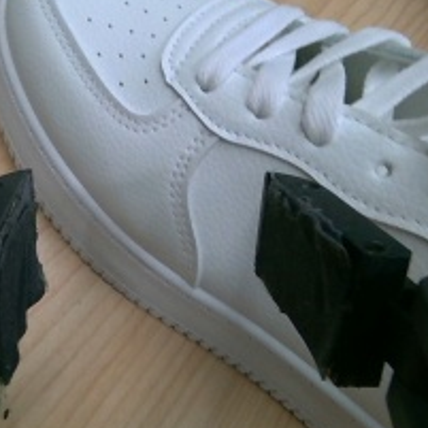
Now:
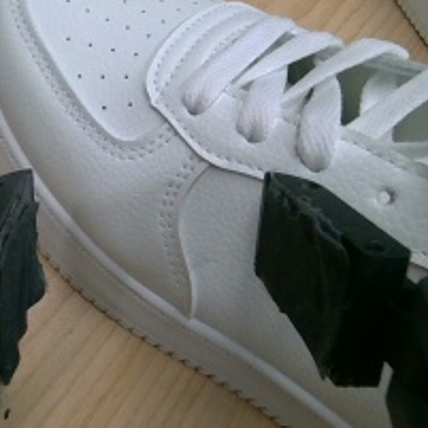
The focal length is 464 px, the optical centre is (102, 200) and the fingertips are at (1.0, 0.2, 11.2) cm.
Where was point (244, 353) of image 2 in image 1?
[245, 322]
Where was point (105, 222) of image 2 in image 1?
[117, 192]
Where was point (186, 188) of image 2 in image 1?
[196, 160]
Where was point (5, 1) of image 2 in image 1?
out of view
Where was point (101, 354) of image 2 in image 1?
[107, 324]
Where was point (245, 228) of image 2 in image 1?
[251, 200]
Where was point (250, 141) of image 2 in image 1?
[258, 117]
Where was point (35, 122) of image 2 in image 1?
[55, 97]
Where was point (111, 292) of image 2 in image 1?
[120, 263]
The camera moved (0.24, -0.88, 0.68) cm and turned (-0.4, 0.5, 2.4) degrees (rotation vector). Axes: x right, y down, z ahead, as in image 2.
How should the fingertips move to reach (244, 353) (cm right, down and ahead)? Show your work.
Same point in image 1: (245, 322)
Lens distortion: small
With the camera's turn undone = (245, 322) rotated by (0.4, -0.5, -2.4) degrees = (245, 312)
Shift in y = 312 - 353 = -41 px
Pixels from centre = 312 - 200 = 112 px
Depth = (focal length * move down - pixels from centre * move ahead) / shift = (464 * (-0.88) - 112 * 0.68) / (-41) = (-408.32 - 76.16) / (-41) = -484.48 / (-41) = 11.8 cm
Right of the camera = (x - centre x) * depth / focal length = (244 - 102) * 11.8 / 464 = 3.6 cm
Down from the camera = (y - centre y) * depth / focal length = (353 - 200) * 11.8 / 464 = 3.9 cm
From the fingertips = (right, down, depth) - fingertips = (3.6, 3.9, 11.8) - (1.0, 0.2, 11.2) = (2.6, 3.7, 0.6) cm
Between the fingers? no
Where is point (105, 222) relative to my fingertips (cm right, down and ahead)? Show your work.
Same point in image 1: (117, 192)
Lens distortion: small
With the camera's turn undone = (117, 192) rotated by (0.4, -0.5, -2.4) degrees = (113, 188)
Shift in y = 188 - 222 = -34 px
Pixels from centre = 188 - 200 = -12 px
Depth = (focal length * move down - pixels from centre * move ahead) / shift = (464 * (-0.88) - (-12) * 0.68) / (-34) = (-408.32 - (-8.16)) / (-34) = -400.16 / (-34) = 11.8 cm
Right of the camera = (x - centre x) * depth / focal length = (105 - 102) * 11.8 / 464 = 0.1 cm
Down from the camera = (y - centre y) * depth / focal length = (222 - 200) * 11.8 / 464 = 0.6 cm
From the fingertips = (right, down, depth) - fingertips = (0.1, 0.6, 11.8) - (1.0, 0.2, 11.2) = (-0.9, 0.4, 0.6) cm
Between the fingers? maybe
